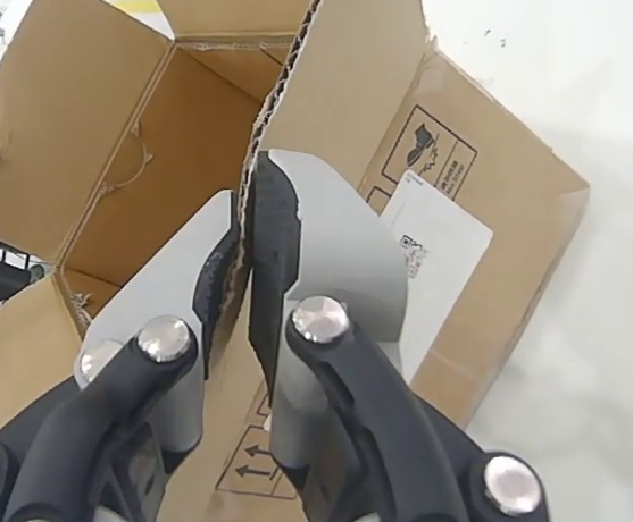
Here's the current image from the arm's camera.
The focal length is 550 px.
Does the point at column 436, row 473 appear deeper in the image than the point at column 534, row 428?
No
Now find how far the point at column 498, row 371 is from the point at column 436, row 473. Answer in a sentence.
I'd say 26 cm.
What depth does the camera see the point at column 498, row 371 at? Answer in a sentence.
Its depth is about 32 cm.
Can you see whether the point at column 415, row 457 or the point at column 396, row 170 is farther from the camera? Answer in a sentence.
I'd go with the point at column 396, row 170.
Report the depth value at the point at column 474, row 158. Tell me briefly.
23 cm from the camera.
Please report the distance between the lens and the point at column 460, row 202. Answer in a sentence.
It's 24 cm away.
